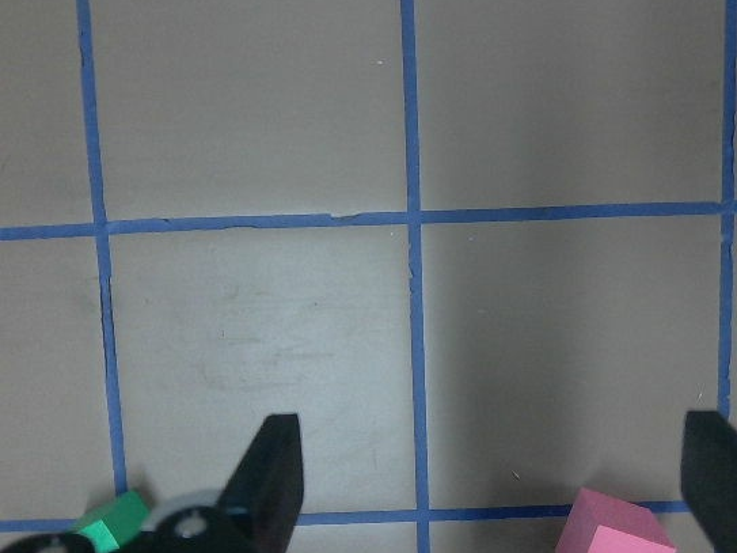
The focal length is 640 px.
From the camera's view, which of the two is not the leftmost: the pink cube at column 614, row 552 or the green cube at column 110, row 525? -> The pink cube.
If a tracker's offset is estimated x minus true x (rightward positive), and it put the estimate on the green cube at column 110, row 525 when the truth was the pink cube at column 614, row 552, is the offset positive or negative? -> Negative.
